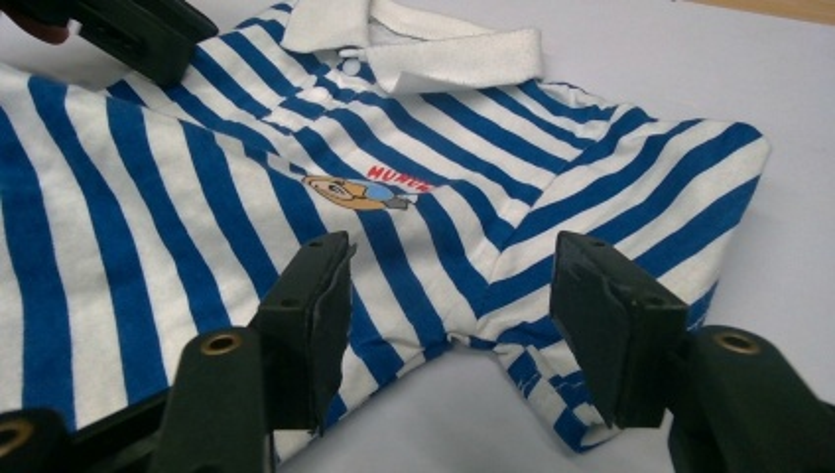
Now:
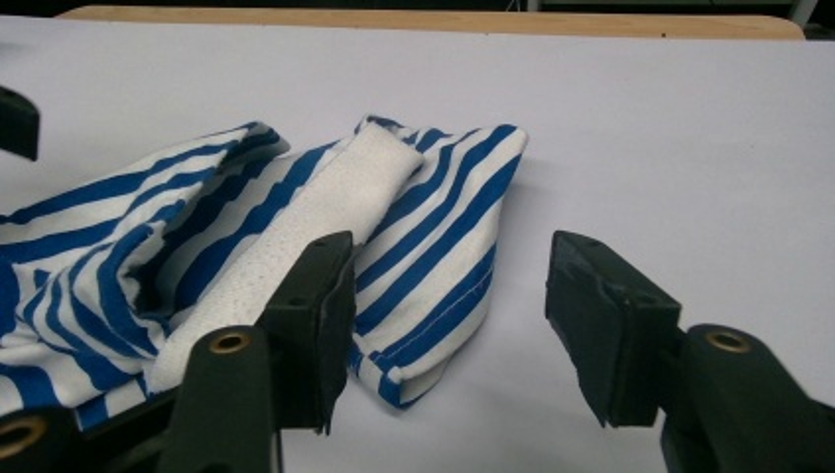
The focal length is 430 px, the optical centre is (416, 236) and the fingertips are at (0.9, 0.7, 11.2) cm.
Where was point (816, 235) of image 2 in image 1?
out of view
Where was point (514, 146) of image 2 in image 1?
[757, 160]
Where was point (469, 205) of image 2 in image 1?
[691, 222]
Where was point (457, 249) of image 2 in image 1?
[674, 275]
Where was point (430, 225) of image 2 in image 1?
[621, 230]
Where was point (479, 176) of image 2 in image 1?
[708, 187]
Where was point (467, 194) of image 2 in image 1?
[687, 205]
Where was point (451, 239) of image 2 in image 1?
[665, 258]
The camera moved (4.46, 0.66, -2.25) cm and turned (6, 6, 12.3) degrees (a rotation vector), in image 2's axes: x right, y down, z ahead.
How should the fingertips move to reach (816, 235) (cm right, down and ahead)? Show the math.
Match in image 1: out of view, so can't triangulate
Estimated depth ≈ 15.2 cm
Right of the camera ≈ 14.3 cm
Down from the camera ≈ 0.0 cm
From the fingertips = (right, down, depth) − fingertips = (14.3, 0.0, 15.2) − (0.9, 0.7, 11.2) = (13.4, -0.7, 4.0) cm
If I closed now, would that point be between the fingertips? no
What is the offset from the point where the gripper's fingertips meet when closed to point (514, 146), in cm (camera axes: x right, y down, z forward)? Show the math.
Match in image 1: (757, 160)
Lens distortion: small
With the camera's turn undone = (757, 160) rotated by (-6, -6, -12.3) degrees = (667, 149)
Disparity in x = 667 − 514 = 153 px
Pixels from centre = 667 − 416 = 251 px
Depth = (focal length × move right − pixels from centre × move ahead) ÷ disparity = (430 × 4.46 − 251 × (-2.25)) ÷ 153 = (1917.8 − (-564.75)) ÷ 153 = 2482.55 ÷ 153 = 16.2 cm
Right of the camera = (x − centre x) × depth ÷ focal length = (514 − 416) × 16.2 ÷ 430 = 3.7 cm
Down from the camera = (y − centre y) × depth ÷ focal length = (146 − 236) × 16.2 ÷ 430 = -3.4 cm
From the fingertips = (right, down, depth) − fingertips = (3.7, -3.4, 16.2) − (0.9, 0.7, 11.2) = (2.8, -4.1, 5.0) cm
If I closed now, would that point be between the fingertips? no
